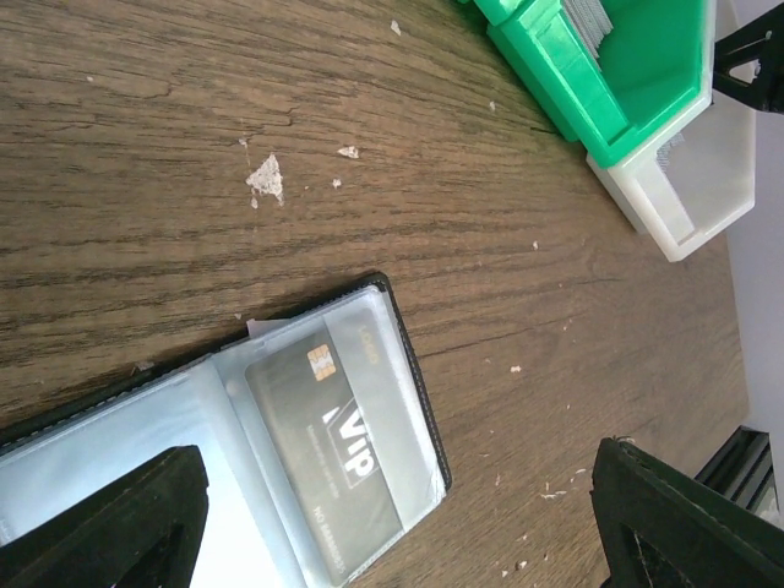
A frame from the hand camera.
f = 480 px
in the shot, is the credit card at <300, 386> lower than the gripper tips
No
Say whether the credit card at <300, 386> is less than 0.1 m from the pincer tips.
Yes
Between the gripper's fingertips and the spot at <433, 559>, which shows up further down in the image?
The spot at <433, 559>
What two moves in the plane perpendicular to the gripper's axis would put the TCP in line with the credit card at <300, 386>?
Left by 0.033 m, then down by 0.024 m
